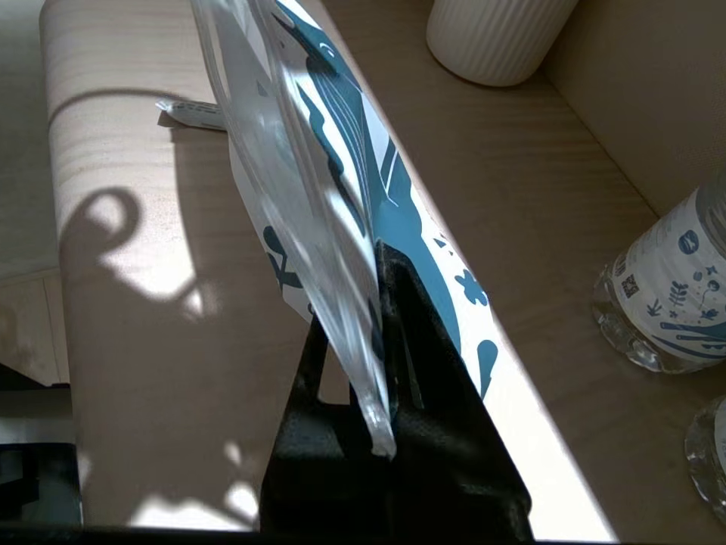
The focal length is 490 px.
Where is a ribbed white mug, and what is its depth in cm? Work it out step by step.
Position in the image: (491, 36)
Edges: (427, 43), (552, 43)
Size in pixels = 552 - 427 = 125 px
True size ≈ 8.7 cm
Distance = focal length × true size / size in pixels = 490 × 8.7 / 125 = 34.1 cm
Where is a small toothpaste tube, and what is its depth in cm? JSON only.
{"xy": [198, 114], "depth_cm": 29.1}
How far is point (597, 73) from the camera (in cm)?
34.0
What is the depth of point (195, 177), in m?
0.276
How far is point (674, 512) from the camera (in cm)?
21.8
